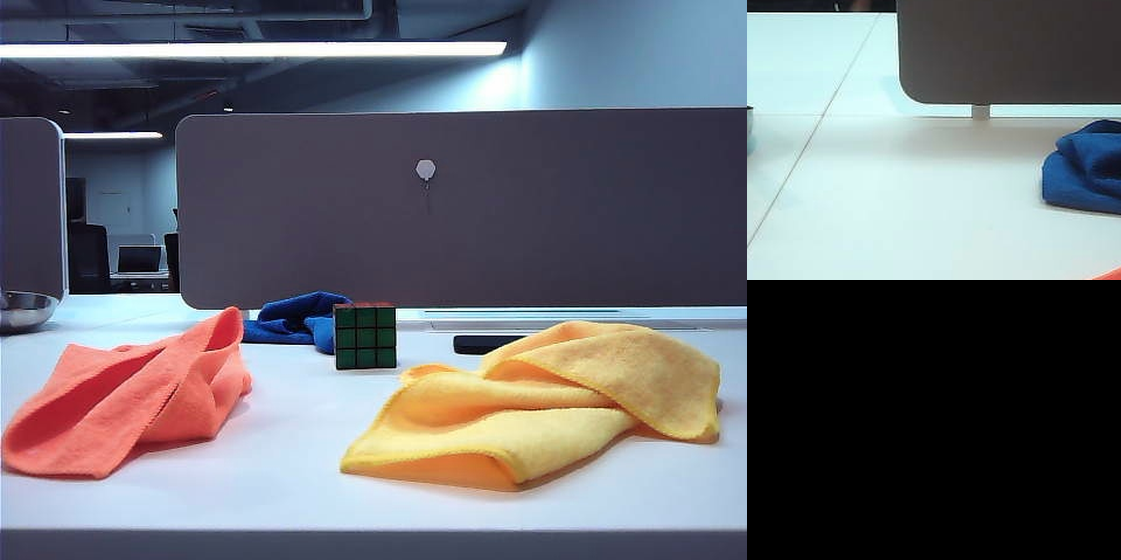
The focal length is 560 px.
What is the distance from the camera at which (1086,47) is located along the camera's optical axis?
2.196 ft

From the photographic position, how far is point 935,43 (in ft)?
2.19

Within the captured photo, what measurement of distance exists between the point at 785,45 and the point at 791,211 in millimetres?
659

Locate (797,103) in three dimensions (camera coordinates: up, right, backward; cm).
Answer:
(4.9, -18.6, -77.6)

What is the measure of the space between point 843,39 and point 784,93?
1.156 feet

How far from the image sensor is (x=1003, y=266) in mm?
418

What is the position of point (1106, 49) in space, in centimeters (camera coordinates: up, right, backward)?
(10.7, 20.4, -67.0)

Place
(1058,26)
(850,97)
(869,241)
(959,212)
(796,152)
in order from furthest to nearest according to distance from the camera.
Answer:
1. (850,97)
2. (1058,26)
3. (796,152)
4. (959,212)
5. (869,241)

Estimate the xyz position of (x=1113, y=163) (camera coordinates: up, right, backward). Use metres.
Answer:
(-0.021, 0.161, -0.504)

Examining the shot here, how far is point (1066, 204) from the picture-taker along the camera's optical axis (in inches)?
19.69

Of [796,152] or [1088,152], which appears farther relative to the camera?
[796,152]

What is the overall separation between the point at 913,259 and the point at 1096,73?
14.64 inches

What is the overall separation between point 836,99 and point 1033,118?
0.891 feet

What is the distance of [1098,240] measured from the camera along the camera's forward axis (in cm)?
45.1

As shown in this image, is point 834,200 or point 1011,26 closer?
point 834,200

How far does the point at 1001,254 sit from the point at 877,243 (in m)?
0.10

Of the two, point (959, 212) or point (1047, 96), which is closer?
point (959, 212)

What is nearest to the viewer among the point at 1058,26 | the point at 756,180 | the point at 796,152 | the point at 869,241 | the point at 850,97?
the point at 869,241

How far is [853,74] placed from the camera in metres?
0.91

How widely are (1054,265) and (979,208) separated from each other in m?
0.10

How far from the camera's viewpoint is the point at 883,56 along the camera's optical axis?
1.01 metres

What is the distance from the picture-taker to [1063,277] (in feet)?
1.33

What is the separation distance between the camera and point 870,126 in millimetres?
693
